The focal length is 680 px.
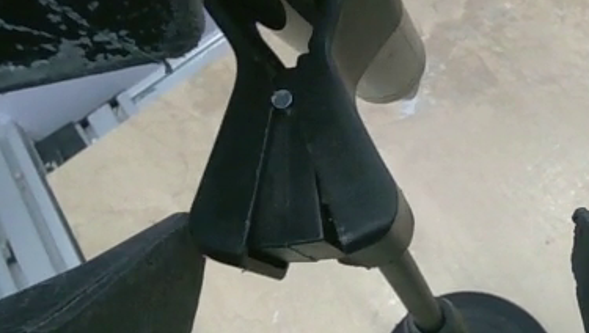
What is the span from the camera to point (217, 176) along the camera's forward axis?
0.134 metres

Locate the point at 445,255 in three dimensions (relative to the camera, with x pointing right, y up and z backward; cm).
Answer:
(9.8, -5.7, -43.4)

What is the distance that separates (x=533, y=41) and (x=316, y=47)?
396 millimetres

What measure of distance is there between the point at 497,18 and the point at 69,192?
0.359 meters

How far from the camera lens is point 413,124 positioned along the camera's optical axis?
1.599ft

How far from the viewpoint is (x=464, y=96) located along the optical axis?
484 mm

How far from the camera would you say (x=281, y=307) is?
17.89 inches

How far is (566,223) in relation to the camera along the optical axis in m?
0.415

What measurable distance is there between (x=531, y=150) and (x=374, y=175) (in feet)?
1.165

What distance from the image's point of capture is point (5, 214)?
0.564 metres

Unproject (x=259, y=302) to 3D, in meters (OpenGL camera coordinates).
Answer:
(-0.021, -0.089, -0.461)

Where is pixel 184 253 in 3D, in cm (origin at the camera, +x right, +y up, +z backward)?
(-2.1, -1.7, -13.8)

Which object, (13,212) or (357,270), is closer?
(357,270)

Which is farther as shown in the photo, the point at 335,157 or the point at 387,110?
the point at 387,110

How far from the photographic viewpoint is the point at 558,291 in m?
0.399

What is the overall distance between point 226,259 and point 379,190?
0.031 meters

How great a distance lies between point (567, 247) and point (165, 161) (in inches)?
12.01

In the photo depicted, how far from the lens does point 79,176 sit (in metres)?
0.565

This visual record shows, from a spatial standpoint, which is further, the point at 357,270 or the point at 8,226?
the point at 8,226

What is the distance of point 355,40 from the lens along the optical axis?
0.154 meters

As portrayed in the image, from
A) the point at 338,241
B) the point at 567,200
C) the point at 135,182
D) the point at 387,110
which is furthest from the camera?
the point at 135,182

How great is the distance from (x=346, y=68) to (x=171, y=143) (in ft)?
1.360

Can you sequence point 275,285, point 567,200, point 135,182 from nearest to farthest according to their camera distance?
point 567,200, point 275,285, point 135,182
